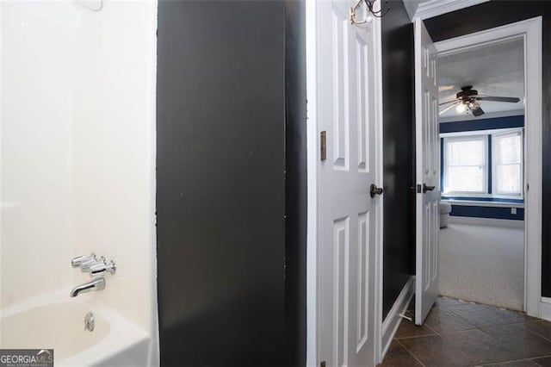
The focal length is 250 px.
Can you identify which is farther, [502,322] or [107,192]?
[502,322]

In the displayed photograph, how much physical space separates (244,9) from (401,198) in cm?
185

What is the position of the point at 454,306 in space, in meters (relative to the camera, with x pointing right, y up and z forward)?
(1.51, -1.03, 2.14)

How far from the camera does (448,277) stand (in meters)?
2.74

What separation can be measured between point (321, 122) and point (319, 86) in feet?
0.39

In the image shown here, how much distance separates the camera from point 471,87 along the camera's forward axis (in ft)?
14.0

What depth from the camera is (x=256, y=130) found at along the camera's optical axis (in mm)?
704

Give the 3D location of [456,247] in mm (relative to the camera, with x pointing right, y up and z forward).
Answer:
(2887, -1022, 4051)

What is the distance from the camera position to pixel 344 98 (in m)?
1.03

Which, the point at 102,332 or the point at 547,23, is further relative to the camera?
the point at 547,23

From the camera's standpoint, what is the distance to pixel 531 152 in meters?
1.97

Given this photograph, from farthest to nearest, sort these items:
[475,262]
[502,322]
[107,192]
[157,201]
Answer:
1. [475,262]
2. [502,322]
3. [107,192]
4. [157,201]

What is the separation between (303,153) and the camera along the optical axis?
78cm

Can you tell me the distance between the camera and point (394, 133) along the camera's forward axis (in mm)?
1851

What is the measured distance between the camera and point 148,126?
1.01 m

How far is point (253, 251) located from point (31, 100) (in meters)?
1.45

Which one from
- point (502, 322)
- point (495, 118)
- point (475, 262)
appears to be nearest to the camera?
point (502, 322)

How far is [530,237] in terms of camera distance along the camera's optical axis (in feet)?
6.44

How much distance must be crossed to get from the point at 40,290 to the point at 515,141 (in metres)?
8.09

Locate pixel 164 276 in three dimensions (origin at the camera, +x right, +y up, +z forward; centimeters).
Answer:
(-44, -36, 100)

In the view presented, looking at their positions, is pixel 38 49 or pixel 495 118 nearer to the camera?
pixel 38 49

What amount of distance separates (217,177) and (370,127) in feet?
2.80

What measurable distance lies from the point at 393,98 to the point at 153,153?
163 cm
